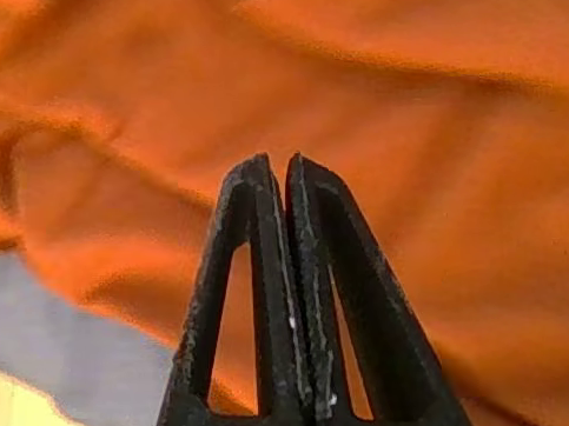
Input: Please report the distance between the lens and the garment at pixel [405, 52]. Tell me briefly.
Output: Somewhere near 182 mm.
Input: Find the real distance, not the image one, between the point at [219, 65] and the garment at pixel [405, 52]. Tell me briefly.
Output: About 55 mm apart.
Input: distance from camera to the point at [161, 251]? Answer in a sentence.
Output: The camera is 229 mm from the point at [161, 251].
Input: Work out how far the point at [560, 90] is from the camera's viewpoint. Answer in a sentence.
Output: That's 169 mm.
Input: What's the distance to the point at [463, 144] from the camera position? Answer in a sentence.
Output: The point at [463, 144] sits about 181 mm away.
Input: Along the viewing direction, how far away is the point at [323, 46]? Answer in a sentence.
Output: Its depth is about 194 mm.
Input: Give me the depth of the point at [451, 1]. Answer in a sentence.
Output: I'd estimate 177 mm.
